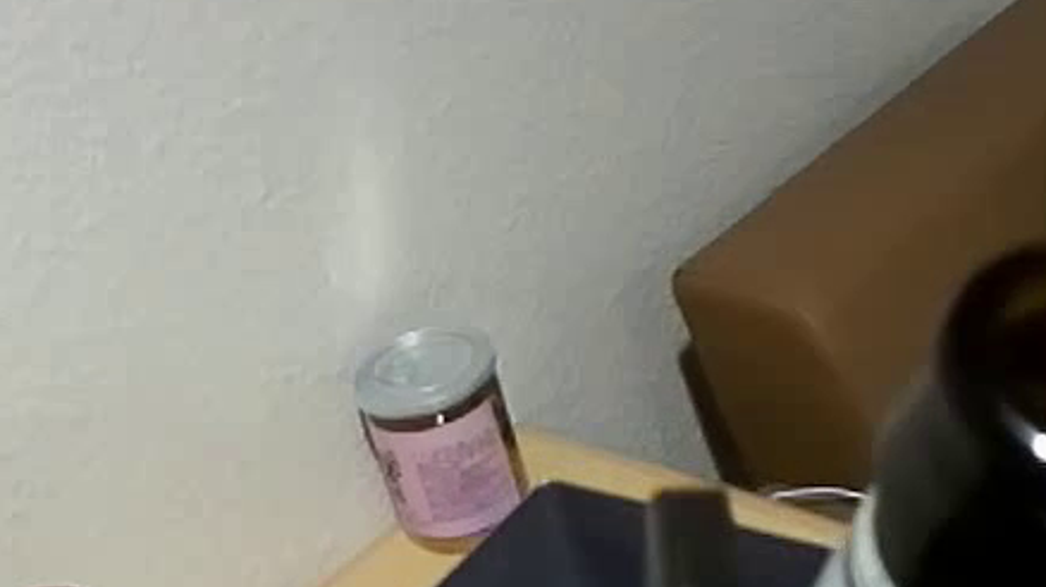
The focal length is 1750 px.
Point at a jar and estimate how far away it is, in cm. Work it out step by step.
Position in the image: (435, 418)
Edges: (374, 455), (510, 421)
Span in the image = √((510 - 374)² + (455 - 421)²) = 140 px
Real span ≈ 8.4 cm
Distance from the camera = focal length × real span / span in the image = 1750 × 8.4 / 140 = 105.0 cm
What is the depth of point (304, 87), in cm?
99.5
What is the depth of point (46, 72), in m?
0.877
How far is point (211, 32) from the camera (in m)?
0.942
